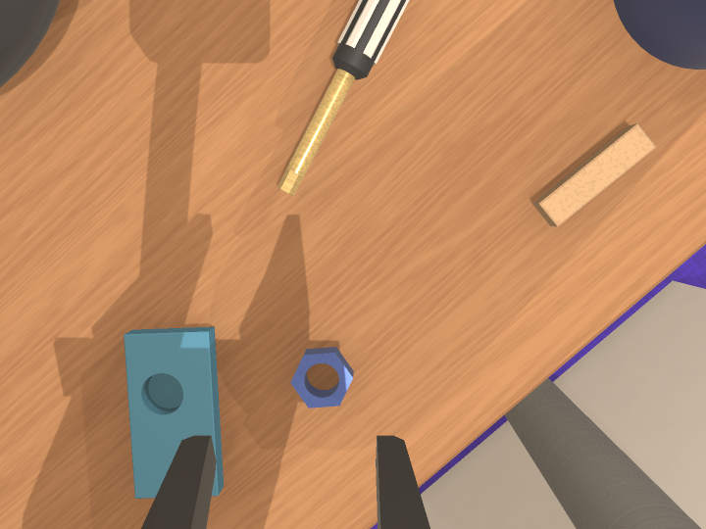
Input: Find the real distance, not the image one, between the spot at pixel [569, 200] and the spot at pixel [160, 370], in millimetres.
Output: 206 millimeters
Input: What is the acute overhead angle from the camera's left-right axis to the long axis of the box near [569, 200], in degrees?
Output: 40°
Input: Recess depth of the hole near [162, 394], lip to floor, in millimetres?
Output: 11 millimeters
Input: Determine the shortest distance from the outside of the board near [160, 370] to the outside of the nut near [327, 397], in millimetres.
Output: 38 millimeters
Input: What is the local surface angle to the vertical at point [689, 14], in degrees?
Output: 1°
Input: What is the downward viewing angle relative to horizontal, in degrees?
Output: 85°
